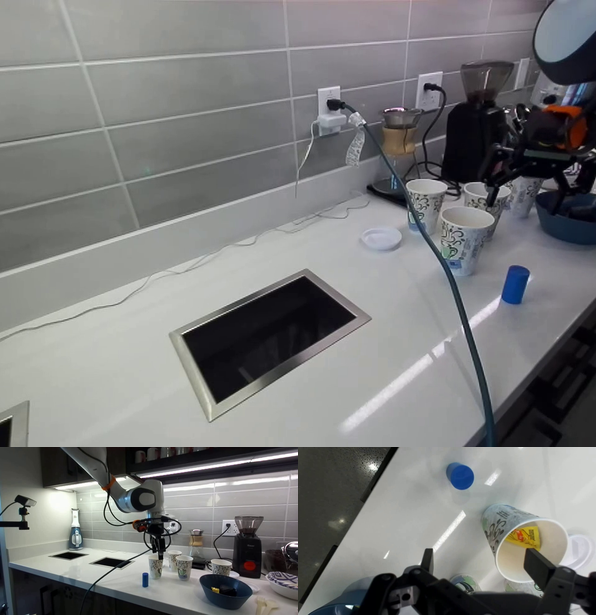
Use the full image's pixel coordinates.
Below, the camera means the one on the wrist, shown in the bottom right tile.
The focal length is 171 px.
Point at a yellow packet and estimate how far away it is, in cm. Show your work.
Position in the image: (528, 536)
Edge pixels: (521, 546), (526, 526)
Span in the image = √((526 − 521)² + (546 − 526)²) = 21 px
Actual span ≈ 3.2 cm
Distance from the camera = focal length × actual span / span in the image = 171 × 3.2 / 21 = 26.1 cm
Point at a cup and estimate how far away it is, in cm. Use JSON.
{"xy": [496, 526], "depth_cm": 22.7}
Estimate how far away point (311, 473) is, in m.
1.004
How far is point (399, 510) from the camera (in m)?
0.281
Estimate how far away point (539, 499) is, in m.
0.294
